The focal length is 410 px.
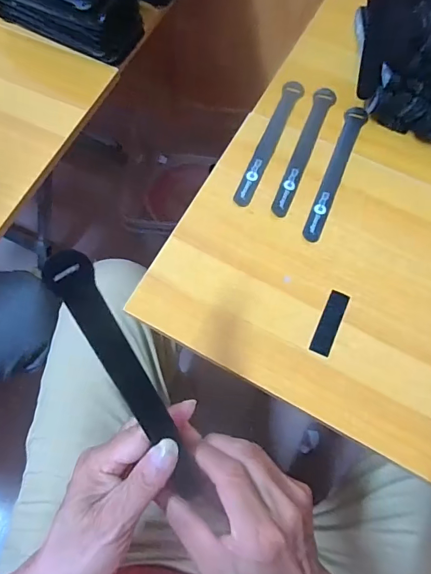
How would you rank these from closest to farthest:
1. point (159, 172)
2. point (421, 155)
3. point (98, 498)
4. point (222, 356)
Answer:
point (98, 498)
point (222, 356)
point (421, 155)
point (159, 172)

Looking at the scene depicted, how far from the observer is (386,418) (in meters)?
0.398

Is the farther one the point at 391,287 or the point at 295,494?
the point at 391,287

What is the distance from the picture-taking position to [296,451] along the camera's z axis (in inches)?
32.07

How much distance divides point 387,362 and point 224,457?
20.1 centimetres

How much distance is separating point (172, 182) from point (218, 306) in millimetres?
615

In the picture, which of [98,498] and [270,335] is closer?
[98,498]

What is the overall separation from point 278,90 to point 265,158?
0.113m

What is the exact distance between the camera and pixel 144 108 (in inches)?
33.95

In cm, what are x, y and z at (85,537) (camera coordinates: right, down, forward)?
(-8.5, 16.1, 27.0)

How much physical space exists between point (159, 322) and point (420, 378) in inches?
9.94

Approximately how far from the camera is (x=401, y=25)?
0.462 metres

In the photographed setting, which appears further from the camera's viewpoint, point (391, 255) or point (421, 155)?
point (421, 155)

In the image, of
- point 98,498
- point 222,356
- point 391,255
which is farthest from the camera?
point 391,255

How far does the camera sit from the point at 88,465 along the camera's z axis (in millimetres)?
295

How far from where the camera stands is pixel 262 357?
0.410m

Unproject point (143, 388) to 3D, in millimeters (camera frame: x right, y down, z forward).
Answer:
(-49, 68, 280)

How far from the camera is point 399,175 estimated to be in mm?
493

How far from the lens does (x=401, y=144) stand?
0.520 metres

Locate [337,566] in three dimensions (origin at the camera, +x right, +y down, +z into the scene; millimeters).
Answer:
(121, 283, 447)

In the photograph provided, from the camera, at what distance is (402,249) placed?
0.457m

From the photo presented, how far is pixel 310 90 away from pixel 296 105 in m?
0.031

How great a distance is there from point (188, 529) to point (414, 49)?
50.1cm
